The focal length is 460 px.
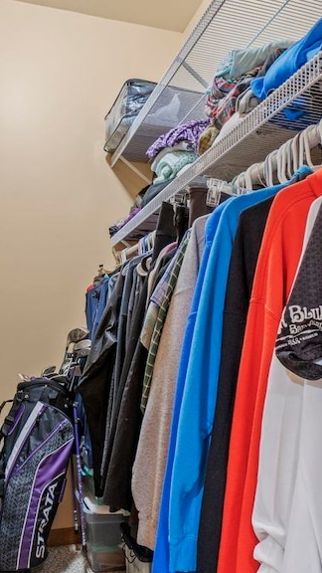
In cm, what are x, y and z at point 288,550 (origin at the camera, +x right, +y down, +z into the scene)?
(19, 41, 68)

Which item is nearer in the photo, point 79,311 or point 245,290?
point 245,290

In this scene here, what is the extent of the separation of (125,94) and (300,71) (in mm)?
1478

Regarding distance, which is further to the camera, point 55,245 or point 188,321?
point 55,245

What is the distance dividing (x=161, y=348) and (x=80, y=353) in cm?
112

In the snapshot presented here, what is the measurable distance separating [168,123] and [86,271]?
0.88 metres

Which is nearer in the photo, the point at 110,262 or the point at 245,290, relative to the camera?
the point at 245,290

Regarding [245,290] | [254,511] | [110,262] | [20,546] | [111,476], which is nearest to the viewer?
[254,511]

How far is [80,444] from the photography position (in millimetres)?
2034

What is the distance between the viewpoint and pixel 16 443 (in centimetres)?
191

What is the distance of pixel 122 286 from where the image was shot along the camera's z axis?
5.87 feet

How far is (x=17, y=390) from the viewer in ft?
7.12

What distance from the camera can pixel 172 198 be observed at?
5.23 feet

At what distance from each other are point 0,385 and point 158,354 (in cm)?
148

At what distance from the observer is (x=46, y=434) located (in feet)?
6.31

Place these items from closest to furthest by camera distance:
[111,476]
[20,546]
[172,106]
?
1. [111,476]
2. [20,546]
3. [172,106]

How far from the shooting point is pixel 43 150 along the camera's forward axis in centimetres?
259

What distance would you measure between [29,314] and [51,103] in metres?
1.17

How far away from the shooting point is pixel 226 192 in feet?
4.43

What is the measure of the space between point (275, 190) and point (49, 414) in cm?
140

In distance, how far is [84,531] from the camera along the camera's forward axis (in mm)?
2005

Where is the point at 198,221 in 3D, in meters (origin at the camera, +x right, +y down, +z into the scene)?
(0.09, -0.16, 1.20)

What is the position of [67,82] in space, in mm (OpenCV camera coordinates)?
(-532, -1117, 2660)
